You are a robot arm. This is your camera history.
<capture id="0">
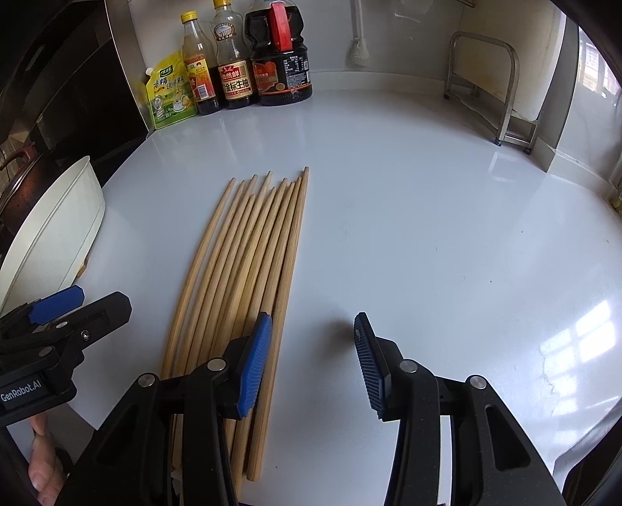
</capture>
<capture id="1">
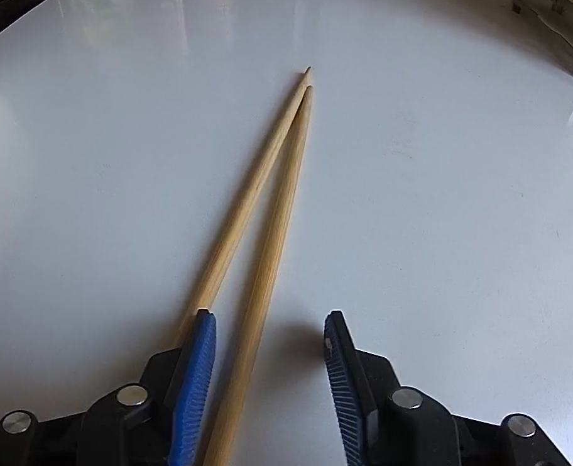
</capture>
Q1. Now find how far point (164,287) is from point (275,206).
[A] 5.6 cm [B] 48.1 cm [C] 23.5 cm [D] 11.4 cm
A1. A

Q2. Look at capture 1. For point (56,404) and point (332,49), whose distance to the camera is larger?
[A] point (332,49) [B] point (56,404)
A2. A

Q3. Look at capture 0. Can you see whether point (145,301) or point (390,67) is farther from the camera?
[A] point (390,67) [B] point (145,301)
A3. A

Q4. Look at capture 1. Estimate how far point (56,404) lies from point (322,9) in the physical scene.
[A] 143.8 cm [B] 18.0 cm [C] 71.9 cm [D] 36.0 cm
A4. D

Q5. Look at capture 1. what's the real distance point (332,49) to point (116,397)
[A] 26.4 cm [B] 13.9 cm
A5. A

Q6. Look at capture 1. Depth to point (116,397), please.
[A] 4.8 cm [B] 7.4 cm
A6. B

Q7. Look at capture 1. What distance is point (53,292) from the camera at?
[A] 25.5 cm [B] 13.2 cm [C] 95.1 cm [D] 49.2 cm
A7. B

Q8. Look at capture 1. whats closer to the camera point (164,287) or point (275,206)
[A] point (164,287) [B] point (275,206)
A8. A

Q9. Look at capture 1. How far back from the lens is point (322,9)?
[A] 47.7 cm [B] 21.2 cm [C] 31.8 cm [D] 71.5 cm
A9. C

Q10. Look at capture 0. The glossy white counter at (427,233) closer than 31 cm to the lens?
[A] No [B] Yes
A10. B

